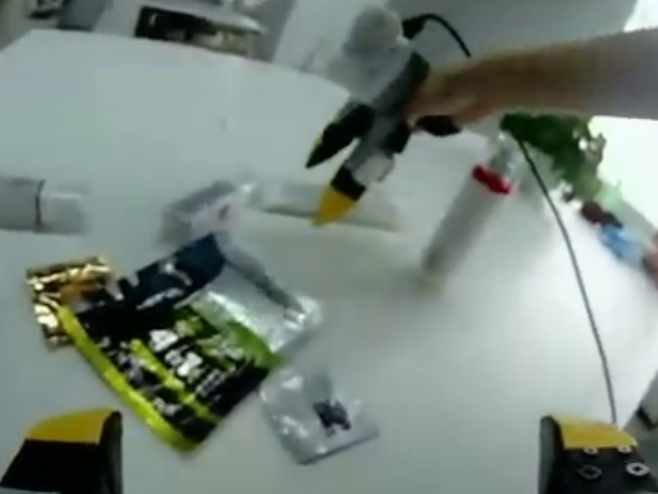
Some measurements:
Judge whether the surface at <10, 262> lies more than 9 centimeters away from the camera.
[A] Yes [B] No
[A] Yes
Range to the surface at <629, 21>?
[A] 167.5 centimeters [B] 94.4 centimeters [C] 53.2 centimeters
[A] 167.5 centimeters
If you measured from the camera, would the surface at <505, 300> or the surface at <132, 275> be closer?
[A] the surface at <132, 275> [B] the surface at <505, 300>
[A] the surface at <132, 275>
